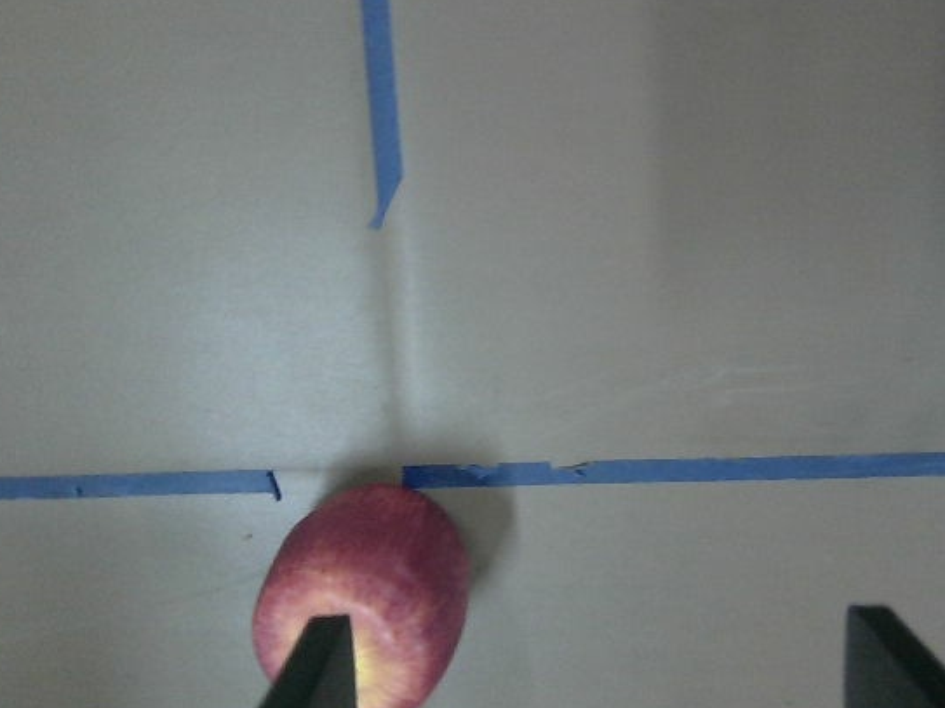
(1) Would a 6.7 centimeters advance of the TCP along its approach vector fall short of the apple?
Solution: Yes.
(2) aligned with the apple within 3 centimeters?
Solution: No.
